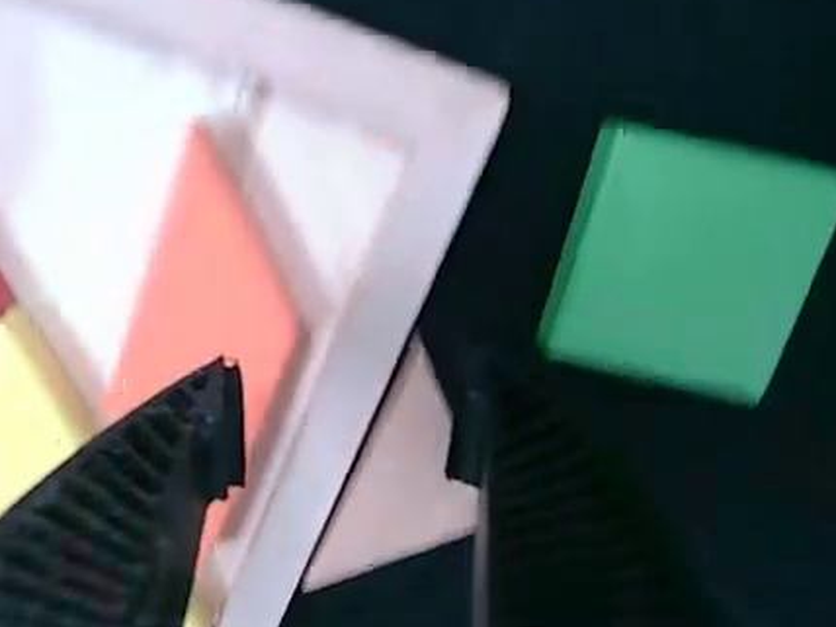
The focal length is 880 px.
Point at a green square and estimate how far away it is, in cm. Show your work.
Position in the image: (692, 256)
Edges: (663, 384), (725, 144)
Apparent size = √((725 - 663)² + (384 - 144)²) = 248 px
True size ≈ 3.8 cm
Depth = focal length × true size / apparent size = 880 × 3.8 / 248 = 13.5 cm
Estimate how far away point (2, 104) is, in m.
0.137
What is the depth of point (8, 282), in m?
0.146
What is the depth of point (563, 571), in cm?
8.9
